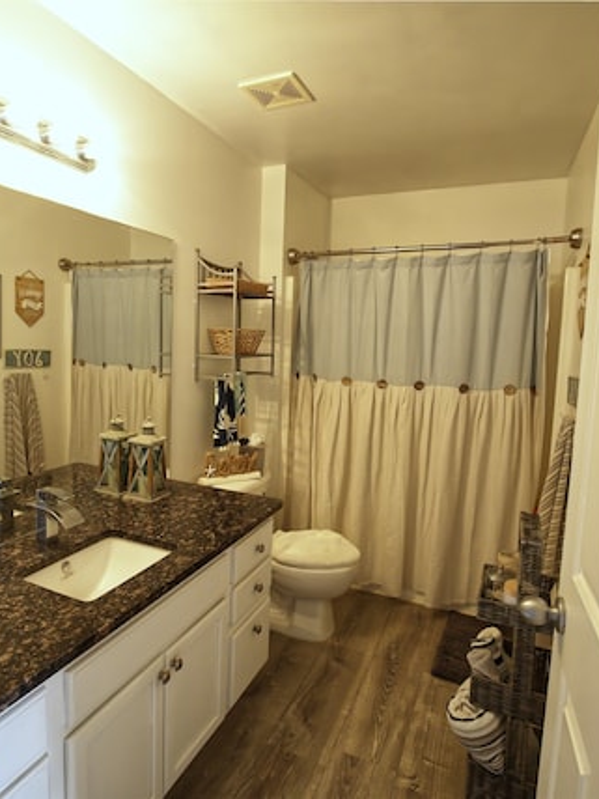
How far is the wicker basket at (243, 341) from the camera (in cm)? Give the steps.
Edges: (207, 338), (263, 339)
Physical span ≈ 28.0 cm
Span in the image = √((263 - 207)² + (339 - 338)²) = 56 px
Focal length ≈ 490 px
Depth = focal length · physical span / span in the image = 490 · 28.0 / 56 = 245.0 cm
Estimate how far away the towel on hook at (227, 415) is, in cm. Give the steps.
Edges: (230, 374), (227, 445)
Physical span ≈ 36.0 cm
Span in the image = √((230 - 227)² + (445 - 374)²) = 71 px
Depth = focal length · physical span / span in the image = 490 · 36.0 / 71 = 248.5 cm
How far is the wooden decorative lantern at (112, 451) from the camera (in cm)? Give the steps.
Edges: (118, 416), (110, 494)
Physical span ≈ 29.7 cm
Span in the image = √((118 - 110)² + (494 - 416)²) = 78 px
Depth = focal length · physical span / span in the image = 490 · 29.7 / 78 = 186.6 cm
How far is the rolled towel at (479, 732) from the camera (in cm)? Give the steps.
Edges: (455, 692), (504, 767)
Physical span ≈ 27.3 cm
Span in the image = √((504 - 455)² + (767 - 692)²) = 90 px
Depth = focal length · physical span / span in the image = 490 · 27.3 / 90 = 148.6 cm
